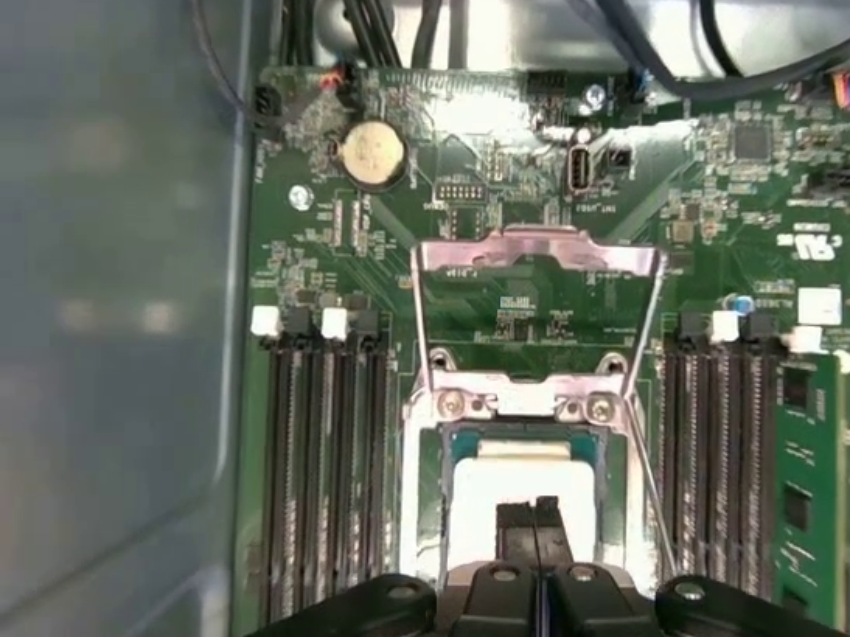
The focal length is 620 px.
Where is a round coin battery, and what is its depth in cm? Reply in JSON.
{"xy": [375, 153], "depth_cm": 19.5}
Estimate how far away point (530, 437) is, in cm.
19.0
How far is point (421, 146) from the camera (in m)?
0.20
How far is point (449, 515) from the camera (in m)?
0.19
